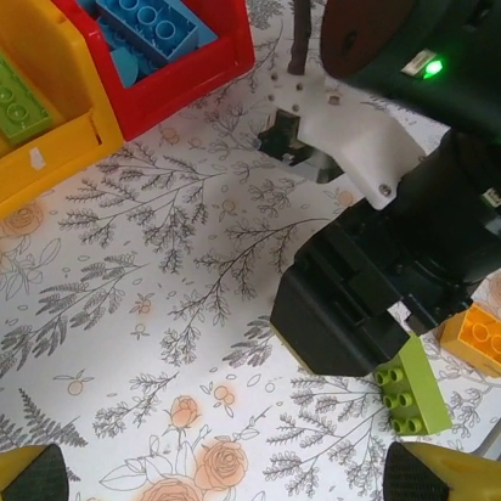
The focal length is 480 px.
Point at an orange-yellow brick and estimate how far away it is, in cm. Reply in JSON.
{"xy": [474, 335], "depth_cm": 32.4}
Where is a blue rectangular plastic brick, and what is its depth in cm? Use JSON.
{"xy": [151, 24], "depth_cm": 31.1}
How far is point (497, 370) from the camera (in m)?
0.325
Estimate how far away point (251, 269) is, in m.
0.326
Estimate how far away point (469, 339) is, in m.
0.326
